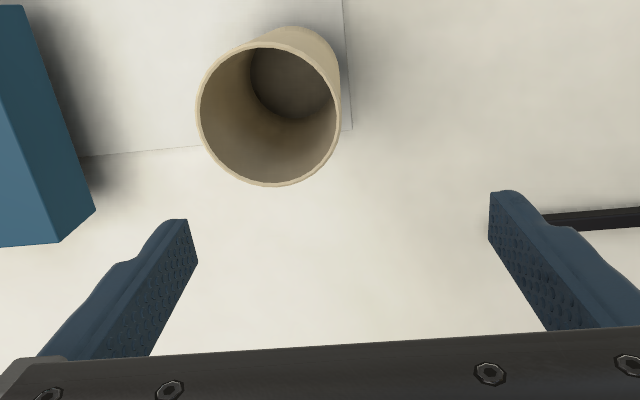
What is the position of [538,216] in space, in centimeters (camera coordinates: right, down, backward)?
(6.8, 0.5, -13.5)

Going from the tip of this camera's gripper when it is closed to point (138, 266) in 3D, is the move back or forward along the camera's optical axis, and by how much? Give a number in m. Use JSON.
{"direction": "back", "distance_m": 0.031}

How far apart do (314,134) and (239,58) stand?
66mm

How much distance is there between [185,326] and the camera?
0.451 metres

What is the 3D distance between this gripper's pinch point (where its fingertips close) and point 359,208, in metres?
0.227

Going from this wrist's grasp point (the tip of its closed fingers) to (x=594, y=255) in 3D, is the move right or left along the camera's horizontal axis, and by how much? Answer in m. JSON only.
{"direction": "right", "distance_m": 0.065}

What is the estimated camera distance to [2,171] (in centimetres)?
29.4

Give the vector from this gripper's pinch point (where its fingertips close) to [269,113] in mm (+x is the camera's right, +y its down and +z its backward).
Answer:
(-46, -79, -178)

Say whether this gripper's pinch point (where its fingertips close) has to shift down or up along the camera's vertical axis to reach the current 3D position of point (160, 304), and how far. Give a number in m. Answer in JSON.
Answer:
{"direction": "down", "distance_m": 0.022}

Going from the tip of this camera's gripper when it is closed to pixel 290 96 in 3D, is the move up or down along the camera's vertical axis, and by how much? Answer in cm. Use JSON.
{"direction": "up", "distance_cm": 9.2}

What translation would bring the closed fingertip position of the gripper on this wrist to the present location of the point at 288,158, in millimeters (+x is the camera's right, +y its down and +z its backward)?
(-25, -36, -96)

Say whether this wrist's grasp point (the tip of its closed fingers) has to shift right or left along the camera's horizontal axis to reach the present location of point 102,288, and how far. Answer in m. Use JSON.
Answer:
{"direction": "left", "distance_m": 0.069}

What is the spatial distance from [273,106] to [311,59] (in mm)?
152

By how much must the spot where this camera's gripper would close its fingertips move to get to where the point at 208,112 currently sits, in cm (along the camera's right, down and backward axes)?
(-6.5, -5.6, -6.3)

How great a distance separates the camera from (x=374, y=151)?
0.366 metres

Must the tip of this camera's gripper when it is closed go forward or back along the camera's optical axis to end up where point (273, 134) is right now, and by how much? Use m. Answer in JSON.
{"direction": "forward", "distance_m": 0.139}

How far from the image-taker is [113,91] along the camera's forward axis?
349 mm

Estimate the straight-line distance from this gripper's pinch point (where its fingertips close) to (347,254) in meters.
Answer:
0.249

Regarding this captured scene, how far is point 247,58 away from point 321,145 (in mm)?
105

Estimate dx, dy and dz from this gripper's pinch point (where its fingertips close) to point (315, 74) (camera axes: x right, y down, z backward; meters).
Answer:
(-0.010, -0.108, -0.172)
